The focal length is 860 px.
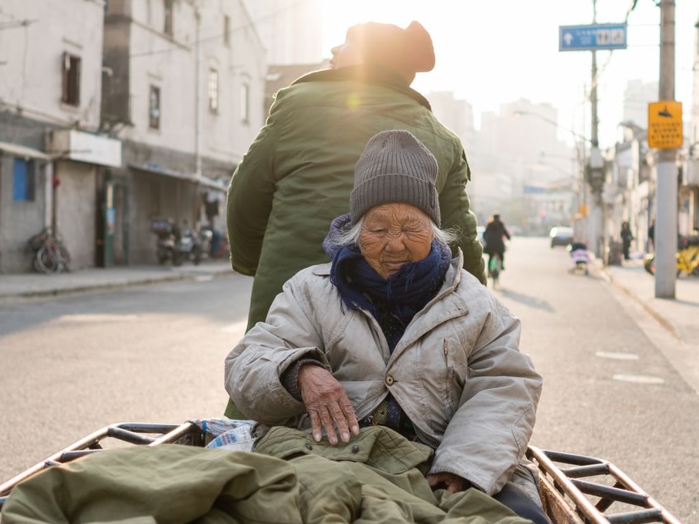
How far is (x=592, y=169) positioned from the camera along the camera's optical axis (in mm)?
31954

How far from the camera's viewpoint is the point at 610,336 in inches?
425

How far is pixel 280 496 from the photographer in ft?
5.40

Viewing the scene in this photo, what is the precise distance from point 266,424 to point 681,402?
516 cm

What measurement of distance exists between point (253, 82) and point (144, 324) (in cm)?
2701

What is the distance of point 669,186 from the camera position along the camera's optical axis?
1517cm

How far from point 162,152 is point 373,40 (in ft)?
87.4

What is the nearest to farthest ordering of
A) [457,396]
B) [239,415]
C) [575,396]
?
1. [457,396]
2. [239,415]
3. [575,396]

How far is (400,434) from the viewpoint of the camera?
2221 mm

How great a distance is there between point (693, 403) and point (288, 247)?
4.89 metres

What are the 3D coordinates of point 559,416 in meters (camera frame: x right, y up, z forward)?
(1.48, -1.09, 6.03)

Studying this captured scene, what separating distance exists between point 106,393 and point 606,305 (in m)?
10.9

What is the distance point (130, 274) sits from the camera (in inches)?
865

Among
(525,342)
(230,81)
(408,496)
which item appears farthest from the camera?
(230,81)

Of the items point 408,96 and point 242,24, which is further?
point 242,24

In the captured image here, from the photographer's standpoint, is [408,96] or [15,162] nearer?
[408,96]

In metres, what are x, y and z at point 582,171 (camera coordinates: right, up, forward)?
(14.24, 5.53, 52.13)

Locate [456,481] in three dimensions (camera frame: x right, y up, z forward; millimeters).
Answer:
(266, -544, 2117)

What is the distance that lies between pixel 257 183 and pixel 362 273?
2.64 ft

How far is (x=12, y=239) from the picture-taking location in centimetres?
2102

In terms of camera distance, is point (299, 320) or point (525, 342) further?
point (525, 342)

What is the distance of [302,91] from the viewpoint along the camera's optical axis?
2964 millimetres

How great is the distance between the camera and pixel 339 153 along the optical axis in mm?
2893
